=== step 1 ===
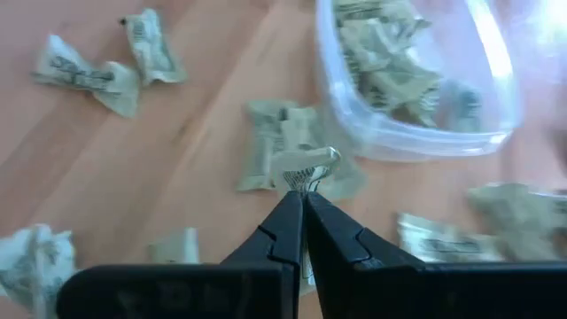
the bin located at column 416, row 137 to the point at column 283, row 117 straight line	3 in
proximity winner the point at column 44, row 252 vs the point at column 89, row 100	the point at column 44, row 252
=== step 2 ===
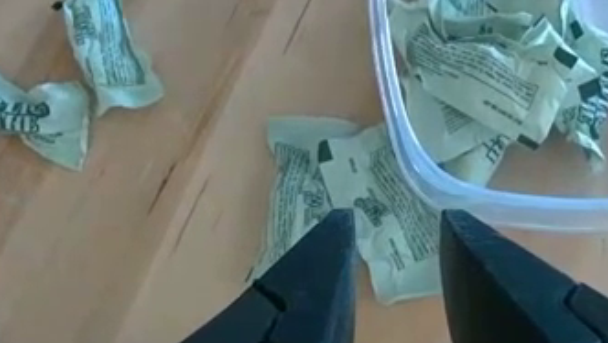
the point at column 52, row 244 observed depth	8 in
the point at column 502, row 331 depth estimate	3 in
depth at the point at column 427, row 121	7 in
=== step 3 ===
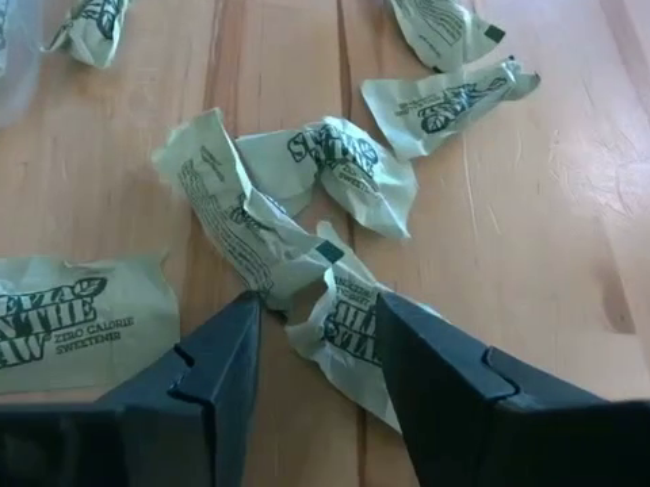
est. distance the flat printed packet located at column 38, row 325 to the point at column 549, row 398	4 in
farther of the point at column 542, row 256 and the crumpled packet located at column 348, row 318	the point at column 542, row 256
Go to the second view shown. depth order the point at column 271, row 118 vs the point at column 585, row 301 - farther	the point at column 271, row 118
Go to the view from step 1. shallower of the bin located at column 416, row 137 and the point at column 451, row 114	the bin located at column 416, row 137
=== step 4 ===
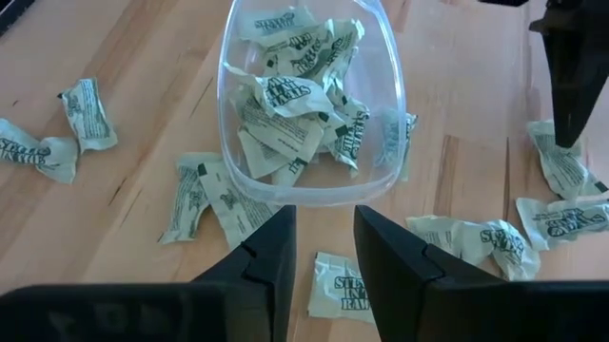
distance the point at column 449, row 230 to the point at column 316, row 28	6 in
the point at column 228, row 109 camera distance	7 in
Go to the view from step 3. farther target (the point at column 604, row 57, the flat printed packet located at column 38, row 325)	the point at column 604, row 57
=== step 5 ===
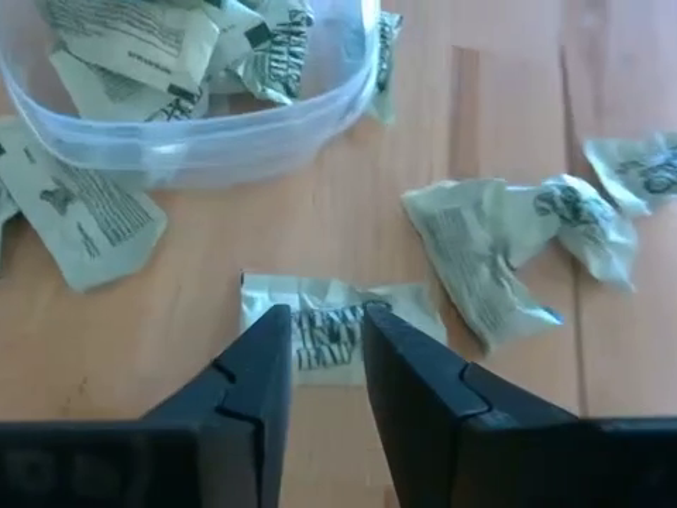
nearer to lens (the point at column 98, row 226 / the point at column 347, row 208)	the point at column 98, row 226
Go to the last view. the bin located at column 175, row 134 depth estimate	4 in
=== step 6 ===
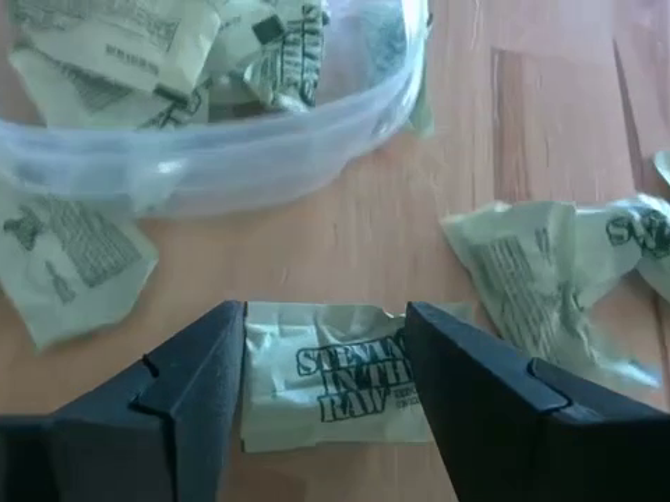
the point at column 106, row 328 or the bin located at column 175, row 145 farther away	the point at column 106, row 328
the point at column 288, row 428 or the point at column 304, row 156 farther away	the point at column 288, row 428
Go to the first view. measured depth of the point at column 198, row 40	7 in
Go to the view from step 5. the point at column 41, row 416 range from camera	5 in
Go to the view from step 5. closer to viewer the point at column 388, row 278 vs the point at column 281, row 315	the point at column 281, row 315
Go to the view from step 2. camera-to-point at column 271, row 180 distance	8 in
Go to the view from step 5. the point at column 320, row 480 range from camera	5 in
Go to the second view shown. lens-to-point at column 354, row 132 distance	8 in
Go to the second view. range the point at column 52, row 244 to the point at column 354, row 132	4 in
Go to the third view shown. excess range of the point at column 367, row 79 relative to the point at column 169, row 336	2 in
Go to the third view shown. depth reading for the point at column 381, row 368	4 in
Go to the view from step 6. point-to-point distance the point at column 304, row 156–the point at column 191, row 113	2 in
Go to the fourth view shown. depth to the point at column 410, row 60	9 in
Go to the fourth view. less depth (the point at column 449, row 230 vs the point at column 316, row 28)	the point at column 449, row 230
